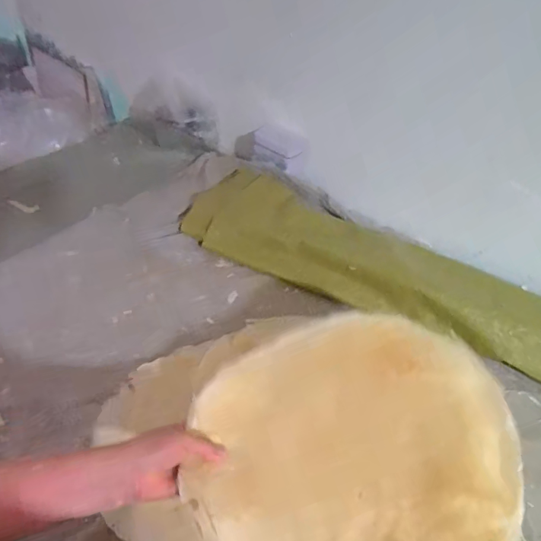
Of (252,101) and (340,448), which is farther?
(252,101)

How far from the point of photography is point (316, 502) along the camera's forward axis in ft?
1.481

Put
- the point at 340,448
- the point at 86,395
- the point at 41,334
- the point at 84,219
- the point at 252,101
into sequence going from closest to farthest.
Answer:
the point at 340,448
the point at 86,395
the point at 41,334
the point at 84,219
the point at 252,101

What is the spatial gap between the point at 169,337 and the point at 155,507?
0.288 meters

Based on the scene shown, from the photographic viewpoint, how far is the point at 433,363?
512mm

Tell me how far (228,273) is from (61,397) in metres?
0.387

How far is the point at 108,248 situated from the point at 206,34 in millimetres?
568

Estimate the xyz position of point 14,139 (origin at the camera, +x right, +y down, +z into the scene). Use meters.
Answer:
(-0.808, -0.407, 1.421)

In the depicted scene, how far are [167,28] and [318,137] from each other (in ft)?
1.538

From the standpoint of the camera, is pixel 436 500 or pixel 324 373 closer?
pixel 436 500

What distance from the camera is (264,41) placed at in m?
1.056

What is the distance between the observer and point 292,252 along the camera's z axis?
0.897m

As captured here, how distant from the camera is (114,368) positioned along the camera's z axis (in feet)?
2.297

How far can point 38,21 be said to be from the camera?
4.590ft

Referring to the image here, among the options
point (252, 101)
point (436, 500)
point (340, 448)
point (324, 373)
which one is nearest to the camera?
point (436, 500)

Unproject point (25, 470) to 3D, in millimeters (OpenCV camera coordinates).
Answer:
(-224, 184, 382)

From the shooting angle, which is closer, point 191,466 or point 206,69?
point 191,466

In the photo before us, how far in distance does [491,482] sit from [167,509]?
1.327ft

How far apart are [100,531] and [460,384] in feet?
1.571

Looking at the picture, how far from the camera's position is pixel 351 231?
0.926 meters

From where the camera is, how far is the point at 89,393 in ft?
2.176

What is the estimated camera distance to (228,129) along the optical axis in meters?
1.300

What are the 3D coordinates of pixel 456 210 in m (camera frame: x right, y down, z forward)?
(0.567, -0.179, 1.320)
